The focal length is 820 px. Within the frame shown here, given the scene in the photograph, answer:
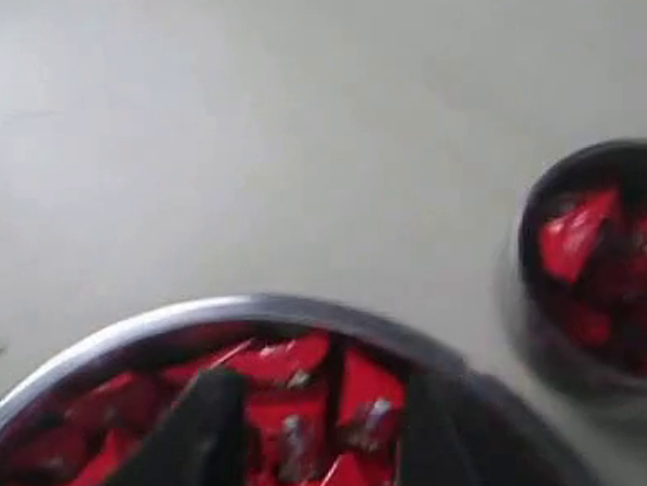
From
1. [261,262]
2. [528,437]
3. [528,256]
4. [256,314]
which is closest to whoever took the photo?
[528,256]

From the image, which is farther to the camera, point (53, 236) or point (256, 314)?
point (53, 236)

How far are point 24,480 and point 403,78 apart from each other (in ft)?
0.64

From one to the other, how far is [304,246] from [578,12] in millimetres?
137

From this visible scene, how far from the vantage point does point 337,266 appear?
11.64 inches

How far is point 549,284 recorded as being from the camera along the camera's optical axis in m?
0.21

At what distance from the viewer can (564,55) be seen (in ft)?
1.00

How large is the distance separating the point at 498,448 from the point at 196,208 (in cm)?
23.3

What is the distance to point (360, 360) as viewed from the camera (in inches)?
10.16

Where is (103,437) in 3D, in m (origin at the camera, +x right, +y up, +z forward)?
(-0.070, -0.062, 0.265)

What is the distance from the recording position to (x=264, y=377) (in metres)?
0.26

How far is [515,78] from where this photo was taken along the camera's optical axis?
0.998 ft

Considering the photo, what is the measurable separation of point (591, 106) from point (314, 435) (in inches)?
6.02

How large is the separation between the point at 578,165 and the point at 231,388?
0.459ft

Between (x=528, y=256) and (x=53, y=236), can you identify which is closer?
(x=528, y=256)

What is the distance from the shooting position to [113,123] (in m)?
0.33

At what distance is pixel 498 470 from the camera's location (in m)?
0.09

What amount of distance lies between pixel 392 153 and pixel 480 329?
7.3cm

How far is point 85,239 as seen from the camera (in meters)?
0.32

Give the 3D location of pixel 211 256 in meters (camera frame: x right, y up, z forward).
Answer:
(-0.042, -0.005, 0.306)

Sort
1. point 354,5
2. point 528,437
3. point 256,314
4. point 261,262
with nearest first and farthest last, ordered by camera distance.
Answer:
1. point 528,437
2. point 256,314
3. point 261,262
4. point 354,5

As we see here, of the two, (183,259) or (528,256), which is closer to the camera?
(528,256)

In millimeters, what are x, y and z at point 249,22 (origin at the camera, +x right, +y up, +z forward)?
(-30, 91, 332)
